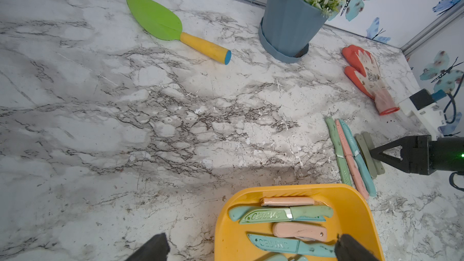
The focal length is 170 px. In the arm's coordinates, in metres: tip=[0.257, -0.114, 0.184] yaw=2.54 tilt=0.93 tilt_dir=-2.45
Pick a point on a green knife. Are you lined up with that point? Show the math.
Green knife: pixel (265, 214)
Going straight down, the gripper lands at: (207, 231)
Offset right in the image ≈ 0.082 m
Offset up in the image ≈ 0.021 m
Image right, in the arm's axes = (cos(yaw), sin(yaw)) = (cos(2.54), sin(2.54)) = (-0.824, 0.566)
Image up, in the arm's axes = (-sin(yaw), cos(yaw)) = (-0.566, -0.824)
Move = offset right × image right + offset up × image up = 0.082 × (-0.824, 0.566) + 0.021 × (-0.566, -0.824) = (-0.079, 0.029) m
New position = tip + move = (0.257, -0.114) + (-0.079, 0.029) = (0.178, -0.085) m
Length of the move = √((-0.079)² + 0.029²) = 0.084 m
Lined up (within 0.02 m)? 0.084 ≥ 0.02, so no
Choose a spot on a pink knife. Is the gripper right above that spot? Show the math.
Pink knife: pixel (347, 153)
Going straight down, the gripper lands at: (207, 231)
Offset right in the image ≈ 0.290 m
Offset up in the image ≈ 0.141 m
Image right, in the arm's axes = (cos(yaw), sin(yaw)) = (cos(2.54), sin(2.54)) = (-0.824, 0.566)
Image up, in the arm's axes = (-sin(yaw), cos(yaw)) = (-0.566, -0.824)
Move = offset right × image right + offset up × image up = 0.290 × (-0.824, 0.566) + 0.141 × (-0.566, -0.824) = (-0.319, 0.048) m
New position = tip + move = (0.257, -0.114) + (-0.319, 0.048) = (-0.062, -0.066) m
Length of the move = √((-0.319)² + 0.048²) = 0.323 m
Lined up (within 0.02 m)? 0.323 ≥ 0.02, so no
